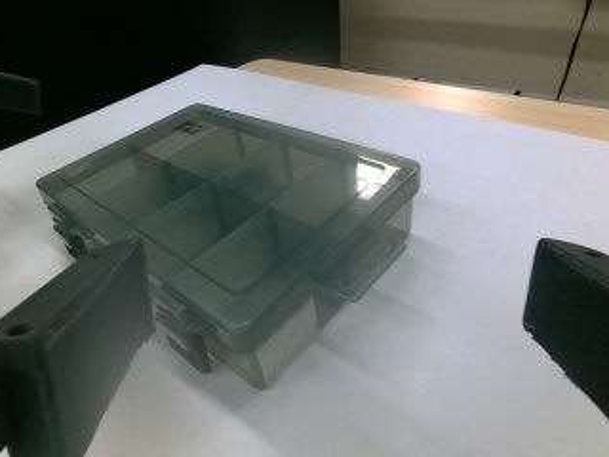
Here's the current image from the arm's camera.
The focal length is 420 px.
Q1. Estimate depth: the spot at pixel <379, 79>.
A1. 49.8 centimetres

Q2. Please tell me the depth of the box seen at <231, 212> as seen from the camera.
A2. 21.6 centimetres

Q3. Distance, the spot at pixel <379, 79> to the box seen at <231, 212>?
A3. 35.4 centimetres

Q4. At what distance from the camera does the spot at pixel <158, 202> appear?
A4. 23.0 centimetres

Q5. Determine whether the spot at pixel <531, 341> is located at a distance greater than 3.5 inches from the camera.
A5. yes

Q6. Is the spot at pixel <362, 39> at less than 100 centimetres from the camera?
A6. no

